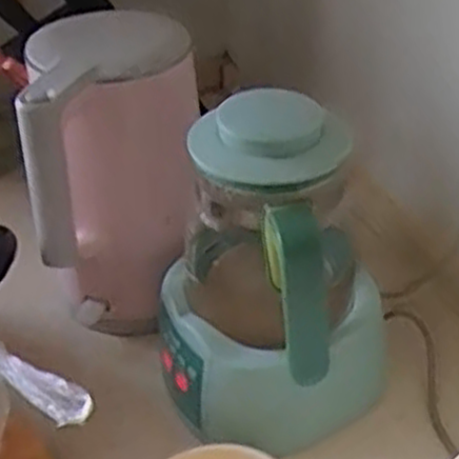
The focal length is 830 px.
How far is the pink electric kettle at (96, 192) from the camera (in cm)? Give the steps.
Edges: (106, 10), (106, 332)
True size ≈ 27.4 cm
Apparent size = 332 - 10 = 322 px
Distance from the camera = focal length · true size / apparent size = 830 · 27.4 / 322 = 70.6 cm
